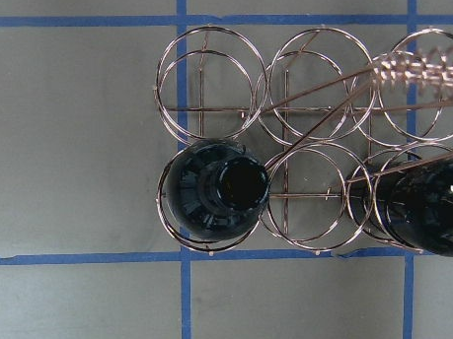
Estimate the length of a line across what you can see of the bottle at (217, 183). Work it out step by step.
Real span ≈ 6.9 cm
Edges: (217, 140), (217, 240)
Span in the image = 240 − 140 = 100 px
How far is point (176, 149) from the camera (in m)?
0.47
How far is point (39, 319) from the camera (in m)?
0.47
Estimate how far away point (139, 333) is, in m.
0.48
